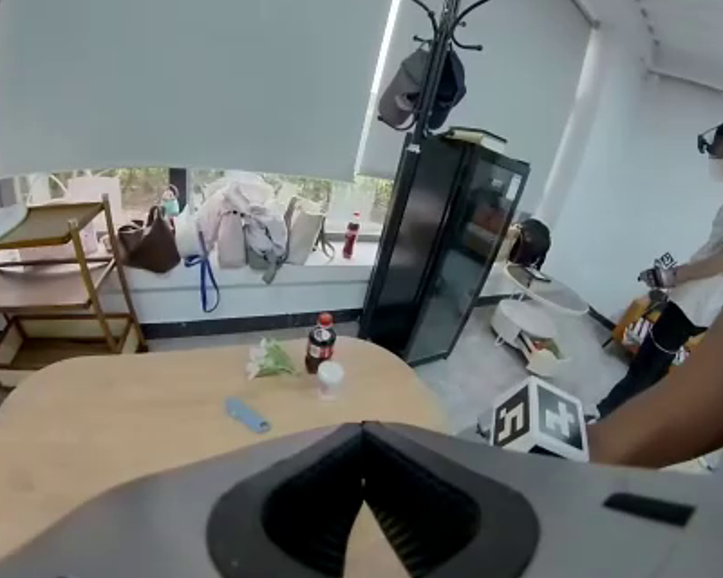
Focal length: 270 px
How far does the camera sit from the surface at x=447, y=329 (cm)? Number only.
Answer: 131
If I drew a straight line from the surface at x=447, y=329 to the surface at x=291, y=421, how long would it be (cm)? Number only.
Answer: 98
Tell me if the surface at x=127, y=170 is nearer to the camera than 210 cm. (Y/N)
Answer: Y
